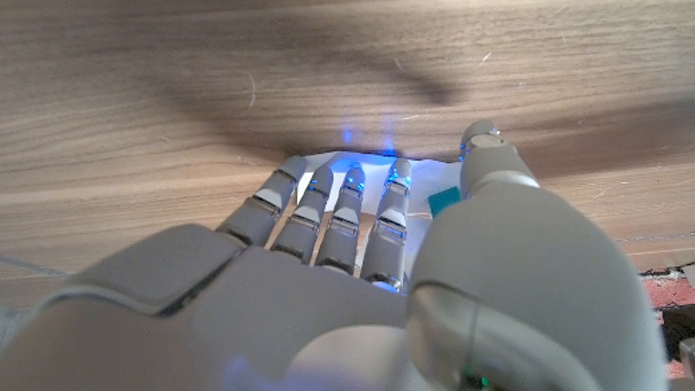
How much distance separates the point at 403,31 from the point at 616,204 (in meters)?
0.279

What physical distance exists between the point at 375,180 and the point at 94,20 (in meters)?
0.150

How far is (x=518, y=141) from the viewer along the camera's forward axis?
0.187 meters

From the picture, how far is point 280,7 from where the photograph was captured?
0.382ft

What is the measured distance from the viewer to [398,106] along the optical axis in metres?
0.159

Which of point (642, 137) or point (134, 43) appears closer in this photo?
point (134, 43)

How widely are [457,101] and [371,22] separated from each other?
0.063 meters

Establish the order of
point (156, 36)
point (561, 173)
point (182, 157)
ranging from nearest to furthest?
point (156, 36), point (182, 157), point (561, 173)

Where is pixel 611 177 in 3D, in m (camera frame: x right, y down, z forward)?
(0.209, -0.013, 0.227)

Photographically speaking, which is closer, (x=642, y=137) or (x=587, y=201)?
(x=642, y=137)

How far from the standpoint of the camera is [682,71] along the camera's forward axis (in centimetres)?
14.4

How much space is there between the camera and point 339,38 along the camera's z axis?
12.7cm

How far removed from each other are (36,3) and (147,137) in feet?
0.234

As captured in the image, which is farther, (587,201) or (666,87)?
(587,201)

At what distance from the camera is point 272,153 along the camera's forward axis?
0.191 metres

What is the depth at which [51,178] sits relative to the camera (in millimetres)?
209

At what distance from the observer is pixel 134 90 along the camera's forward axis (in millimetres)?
147

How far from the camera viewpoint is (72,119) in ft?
0.535

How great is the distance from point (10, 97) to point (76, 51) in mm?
53

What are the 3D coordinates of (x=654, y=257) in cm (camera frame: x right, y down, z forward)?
(47.8, 9.0, 44.2)

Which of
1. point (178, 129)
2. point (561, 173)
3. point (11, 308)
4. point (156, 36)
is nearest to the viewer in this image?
point (156, 36)

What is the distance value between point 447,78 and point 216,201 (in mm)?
192

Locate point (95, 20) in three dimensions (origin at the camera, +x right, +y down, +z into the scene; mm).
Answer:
(-97, -63, 119)
